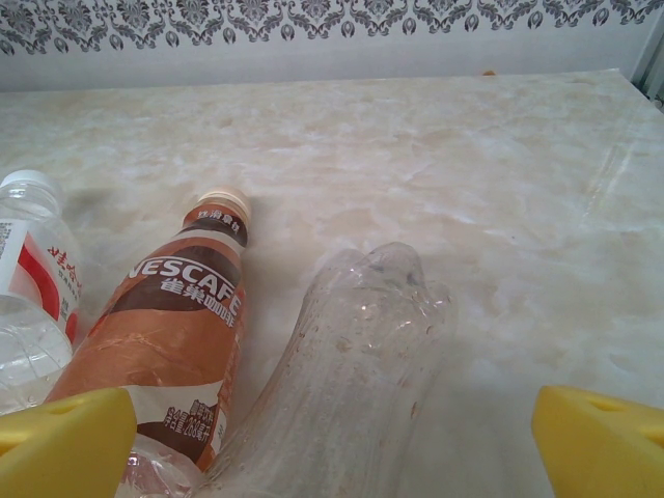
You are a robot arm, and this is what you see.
In which direction, left or right, would the brown coffee bottle at (182, 332) travel across the frame if it were brought toward the middle?
=> Right.
Drawing a vertical line through the brown coffee bottle at (182, 332), how many of the white-capped bottle at (31, 280) and the brown coffee bottle at (182, 332) lie strictly to its right in the picture: none or one?
=> None.
